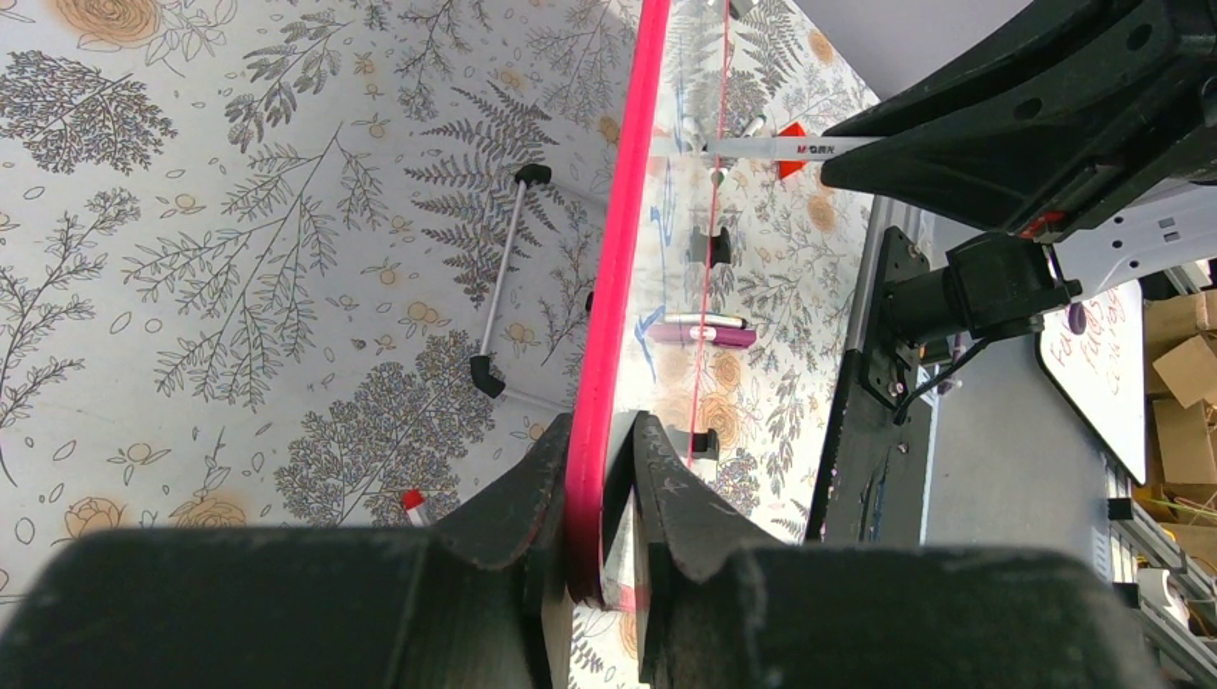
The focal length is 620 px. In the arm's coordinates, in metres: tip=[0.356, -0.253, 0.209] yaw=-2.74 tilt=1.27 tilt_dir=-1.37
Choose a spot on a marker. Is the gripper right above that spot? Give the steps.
Marker: pixel (412, 498)
Spot straight below the gripper: (393, 499)
Offset right in the image: about 0.009 m
Offset up in the image: about 0.001 m
Image right, in the arm's axes = (cos(yaw), sin(yaw)) = (cos(-2.74), sin(-2.74)) = (-0.920, -0.391)
Image up, in the arm's axes = (-sin(yaw), cos(yaw)) = (0.391, -0.920)
Move = offset right * image right + offset up * image up = 0.009 * (-0.920, -0.391) + 0.001 * (0.391, -0.920) = (-0.008, -0.004) m
Target = tip + move = (0.356, -0.253) + (-0.008, -0.004) = (0.348, -0.257) m
Distance to move = sqrt((-0.008)^2 + (-0.004)^2) = 0.009 m
Lined up (within 0.02 m)? 0.009 < 0.02, so yes
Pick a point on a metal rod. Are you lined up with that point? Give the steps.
Metal rod: pixel (521, 193)
Spot straight below the gripper: (393, 499)
Offset right in the image: about 0.057 m
Offset up in the image: about 0.194 m
Image right, in the arm's axes = (cos(yaw), sin(yaw)) = (cos(-2.74), sin(-2.74)) = (-0.920, -0.391)
Image up, in the arm's axes = (-sin(yaw), cos(yaw)) = (0.391, -0.920)
Move = offset right * image right + offset up * image up = 0.057 * (-0.920, -0.391) + 0.194 * (0.391, -0.920) = (0.023, -0.201) m
Target = tip + move = (0.356, -0.253) + (0.023, -0.201) = (0.379, -0.454) m
Distance to move = sqrt(0.023^2 + (-0.201)^2) = 0.202 m
Lined up (within 0.02 m)? 0.202 >= 0.02, so no
